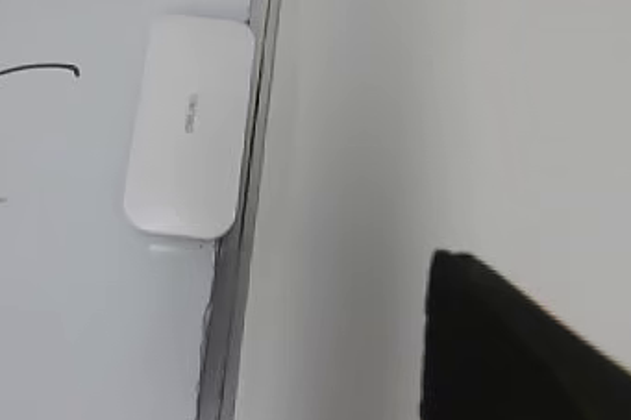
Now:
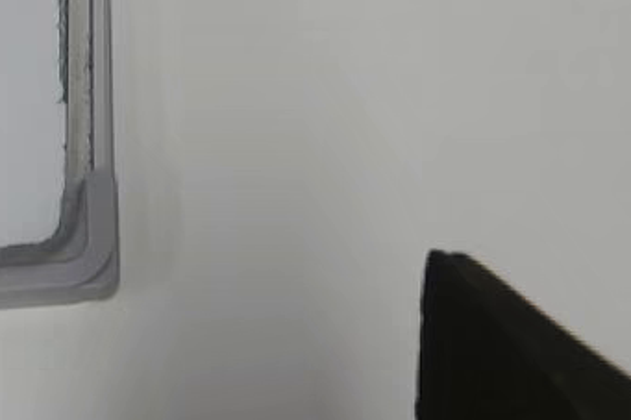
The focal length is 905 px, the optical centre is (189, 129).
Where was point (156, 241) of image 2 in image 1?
out of view
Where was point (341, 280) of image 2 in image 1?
out of view
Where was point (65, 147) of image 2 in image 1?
out of view
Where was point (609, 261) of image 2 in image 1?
out of view
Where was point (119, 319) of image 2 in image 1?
out of view
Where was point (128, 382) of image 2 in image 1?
out of view
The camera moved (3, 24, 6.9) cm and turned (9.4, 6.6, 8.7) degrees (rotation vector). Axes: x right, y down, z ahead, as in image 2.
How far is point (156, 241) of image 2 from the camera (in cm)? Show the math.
Same point in image 1: out of view, so can't triangulate
Depth ≈ 34.7 cm
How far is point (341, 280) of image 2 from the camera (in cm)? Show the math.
Same point in image 1: out of view, so can't triangulate
Depth ≈ 33.9 cm
